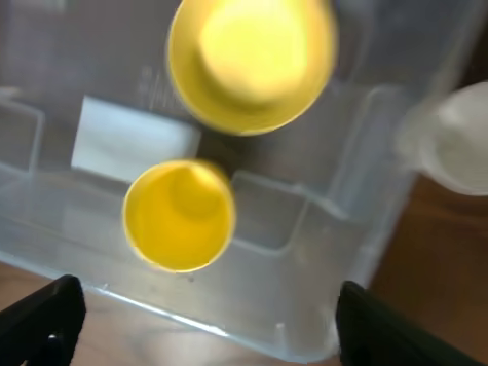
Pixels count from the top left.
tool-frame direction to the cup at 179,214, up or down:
down
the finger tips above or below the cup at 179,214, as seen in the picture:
below
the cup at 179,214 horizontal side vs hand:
left
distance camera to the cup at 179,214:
29.0 cm
